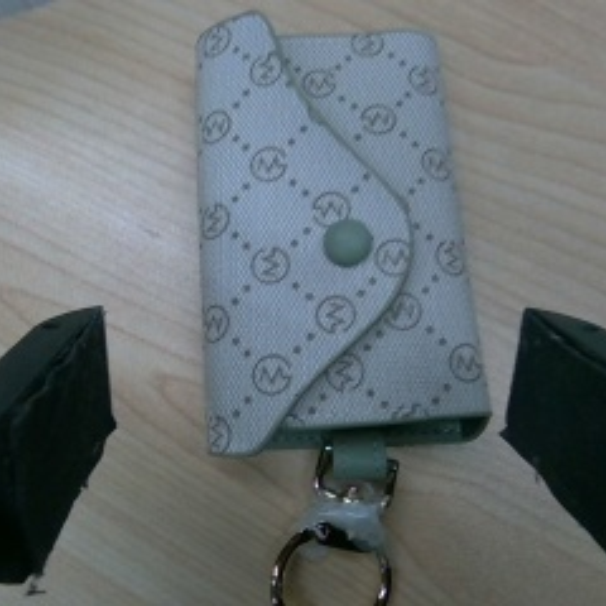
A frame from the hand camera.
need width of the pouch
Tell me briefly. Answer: About 0.060 m.
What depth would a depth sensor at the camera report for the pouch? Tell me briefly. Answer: 0.118 m.
